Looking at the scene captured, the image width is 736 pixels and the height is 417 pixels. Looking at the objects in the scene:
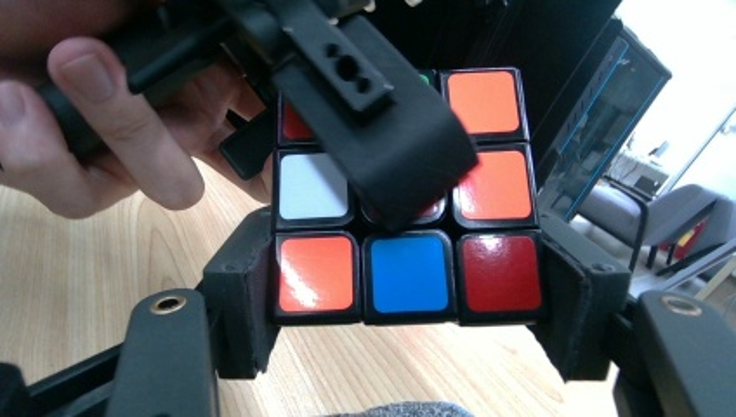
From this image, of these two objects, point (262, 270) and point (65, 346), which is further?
point (65, 346)

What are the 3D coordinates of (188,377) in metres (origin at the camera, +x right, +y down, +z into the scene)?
(-0.024, 0.023, 0.050)

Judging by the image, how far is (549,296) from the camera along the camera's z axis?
0.077m

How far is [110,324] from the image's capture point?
0.184 metres

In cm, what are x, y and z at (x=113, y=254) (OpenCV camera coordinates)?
(-15.1, 2.8, 22.3)

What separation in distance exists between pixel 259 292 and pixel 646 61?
1757mm

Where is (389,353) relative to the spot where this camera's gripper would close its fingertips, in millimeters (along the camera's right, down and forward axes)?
(6, 85, 126)

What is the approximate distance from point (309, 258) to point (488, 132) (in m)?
0.047

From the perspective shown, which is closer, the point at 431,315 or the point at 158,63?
the point at 431,315

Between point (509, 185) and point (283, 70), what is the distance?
5.4 cm

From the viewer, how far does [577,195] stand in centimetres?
170.5

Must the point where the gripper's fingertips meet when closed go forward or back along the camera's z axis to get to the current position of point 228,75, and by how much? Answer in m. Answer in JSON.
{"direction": "forward", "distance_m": 0.032}

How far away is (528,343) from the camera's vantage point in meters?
0.306

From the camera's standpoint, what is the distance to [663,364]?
0.174 ft

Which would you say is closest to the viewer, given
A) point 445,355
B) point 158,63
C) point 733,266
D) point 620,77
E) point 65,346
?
point 158,63

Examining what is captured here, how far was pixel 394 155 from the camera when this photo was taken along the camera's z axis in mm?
71

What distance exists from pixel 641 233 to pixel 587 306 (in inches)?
127.27

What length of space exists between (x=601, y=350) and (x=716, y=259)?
1731 millimetres

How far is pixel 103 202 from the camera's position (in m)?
0.133

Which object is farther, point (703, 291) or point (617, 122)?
point (617, 122)

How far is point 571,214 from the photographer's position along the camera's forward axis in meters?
1.745

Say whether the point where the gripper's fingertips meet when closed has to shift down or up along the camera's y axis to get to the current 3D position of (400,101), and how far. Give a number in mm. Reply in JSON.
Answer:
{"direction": "up", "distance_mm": 27}

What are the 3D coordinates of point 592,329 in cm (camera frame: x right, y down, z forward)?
(4.2, 2.2, 6.9)

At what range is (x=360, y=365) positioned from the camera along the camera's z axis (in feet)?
0.724

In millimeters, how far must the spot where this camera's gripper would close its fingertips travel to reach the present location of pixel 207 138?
88

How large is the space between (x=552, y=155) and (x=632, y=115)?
508mm

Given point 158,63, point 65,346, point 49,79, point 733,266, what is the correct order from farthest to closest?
point 733,266 → point 65,346 → point 49,79 → point 158,63
